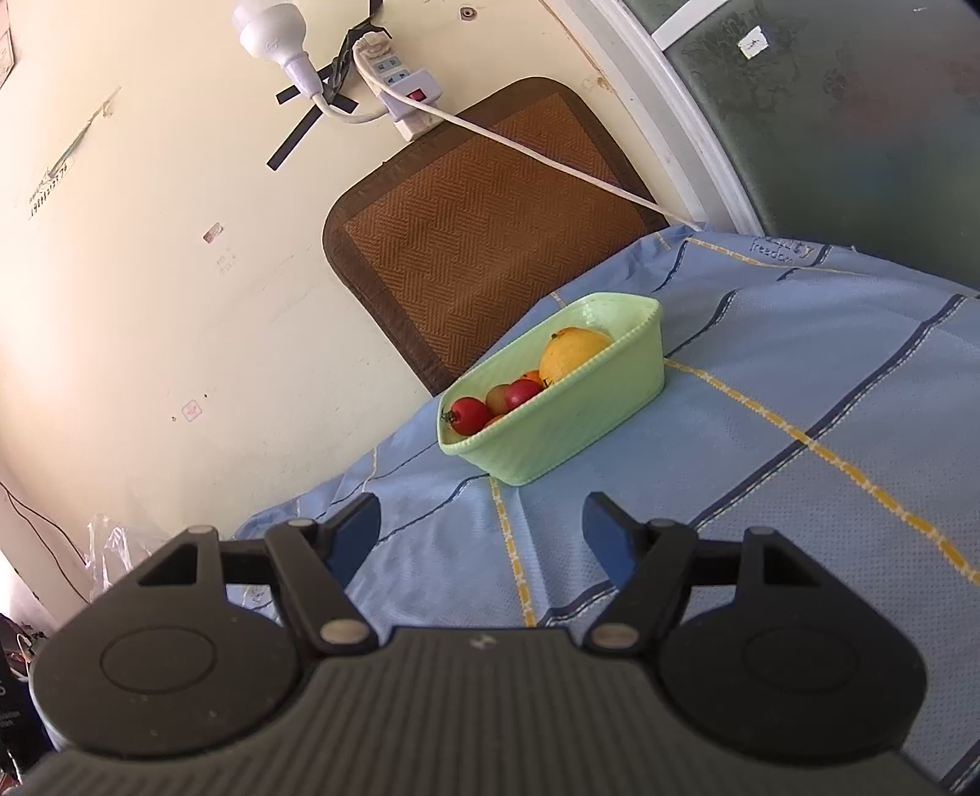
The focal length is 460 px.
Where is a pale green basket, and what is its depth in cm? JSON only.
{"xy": [620, 379], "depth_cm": 27.4}
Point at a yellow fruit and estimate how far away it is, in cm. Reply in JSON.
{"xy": [569, 346], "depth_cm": 30.3}
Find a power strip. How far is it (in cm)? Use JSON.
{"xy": [375, 48], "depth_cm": 41.8}
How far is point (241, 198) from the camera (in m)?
0.513
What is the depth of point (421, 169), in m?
0.496
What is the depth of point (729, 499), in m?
0.178
